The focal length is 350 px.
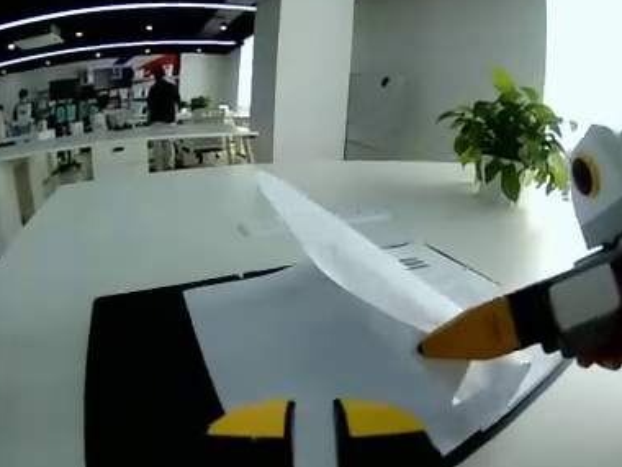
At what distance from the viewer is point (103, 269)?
0.410 meters

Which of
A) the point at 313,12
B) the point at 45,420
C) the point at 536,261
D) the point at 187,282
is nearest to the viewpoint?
the point at 45,420

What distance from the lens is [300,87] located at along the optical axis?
9.215 feet

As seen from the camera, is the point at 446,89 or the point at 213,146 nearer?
the point at 446,89

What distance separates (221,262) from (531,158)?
0.741 metres

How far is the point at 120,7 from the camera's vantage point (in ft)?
11.587

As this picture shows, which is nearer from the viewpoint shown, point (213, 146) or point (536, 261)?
point (536, 261)

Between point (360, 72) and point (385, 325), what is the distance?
13.035 ft

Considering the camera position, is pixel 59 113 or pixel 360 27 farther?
pixel 59 113

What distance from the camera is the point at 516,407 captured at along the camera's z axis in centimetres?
22.4

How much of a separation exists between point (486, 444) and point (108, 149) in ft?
7.936

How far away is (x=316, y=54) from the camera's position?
2760mm

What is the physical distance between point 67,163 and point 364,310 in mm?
5473

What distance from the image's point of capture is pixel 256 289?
15.30 inches

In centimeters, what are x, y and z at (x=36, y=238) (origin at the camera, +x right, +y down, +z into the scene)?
(-50.7, 0.5, 49.0)

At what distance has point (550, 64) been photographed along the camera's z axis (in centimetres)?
186.9

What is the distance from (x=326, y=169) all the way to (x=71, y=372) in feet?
3.186

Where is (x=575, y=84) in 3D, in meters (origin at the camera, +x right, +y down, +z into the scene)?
(1.866, -1.074, 1.738)

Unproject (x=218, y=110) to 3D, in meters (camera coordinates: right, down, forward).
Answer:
(-1.339, -1.784, 4.661)

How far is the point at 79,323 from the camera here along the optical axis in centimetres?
29.9

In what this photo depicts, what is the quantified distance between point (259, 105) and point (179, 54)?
4.213 metres

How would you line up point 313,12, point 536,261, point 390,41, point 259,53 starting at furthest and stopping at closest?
1. point 390,41
2. point 259,53
3. point 313,12
4. point 536,261

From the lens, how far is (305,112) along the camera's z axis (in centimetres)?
291.7
